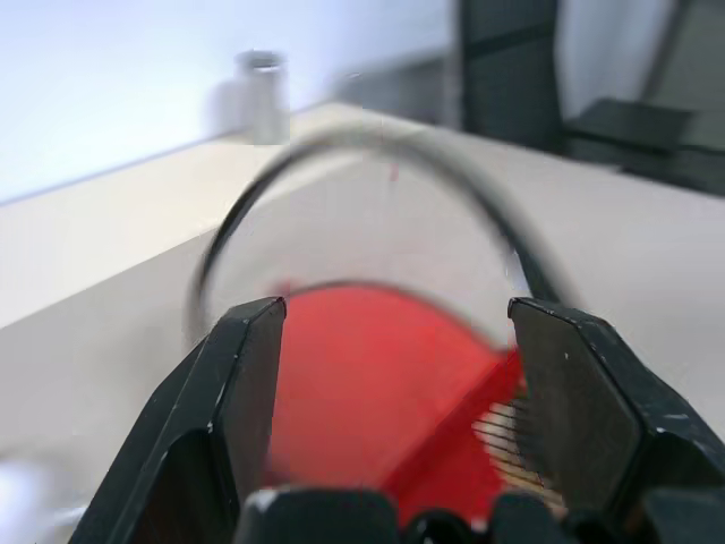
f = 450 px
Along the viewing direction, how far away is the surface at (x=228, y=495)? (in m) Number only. 0.064
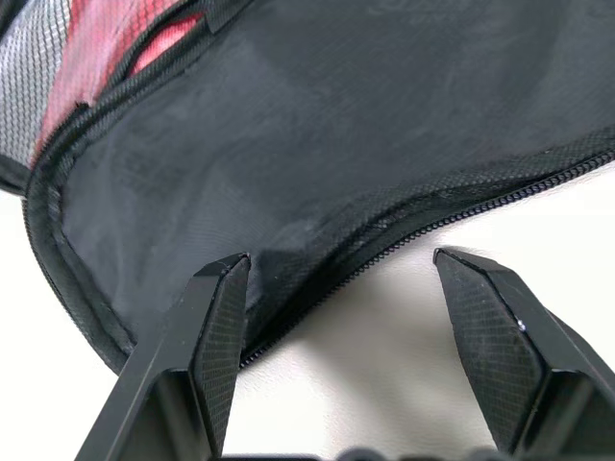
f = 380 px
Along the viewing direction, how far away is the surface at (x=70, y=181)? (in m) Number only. 0.164
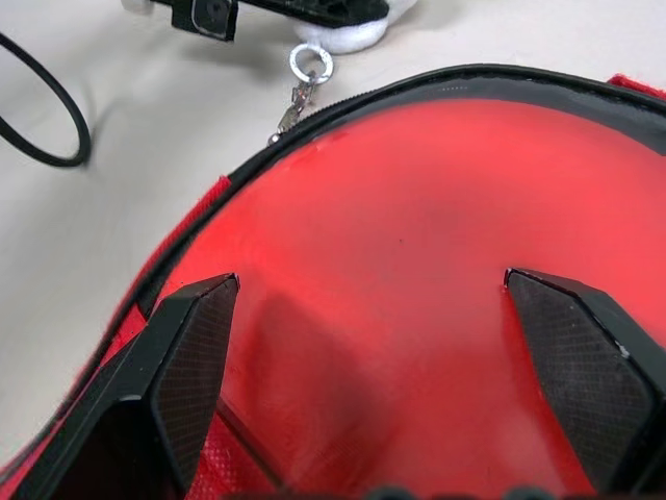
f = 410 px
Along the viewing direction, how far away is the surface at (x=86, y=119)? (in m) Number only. 0.217
